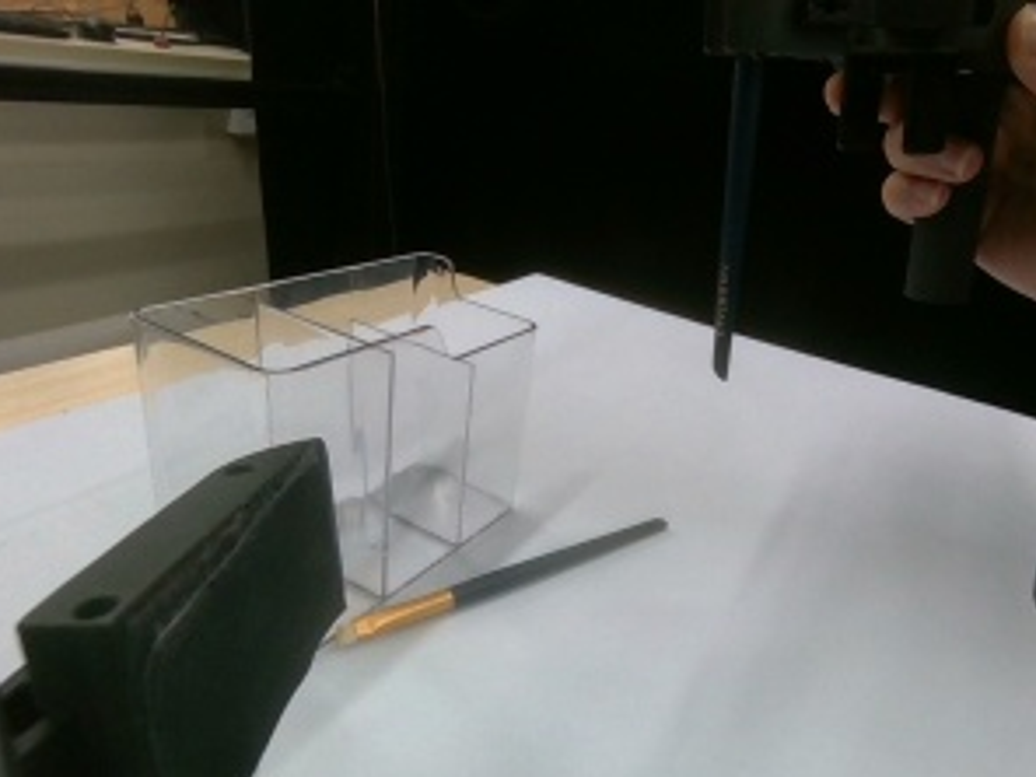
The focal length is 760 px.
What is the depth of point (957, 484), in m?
0.424
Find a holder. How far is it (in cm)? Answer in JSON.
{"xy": [341, 404], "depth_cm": 21.2}
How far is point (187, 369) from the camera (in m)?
0.201
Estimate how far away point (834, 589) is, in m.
0.320
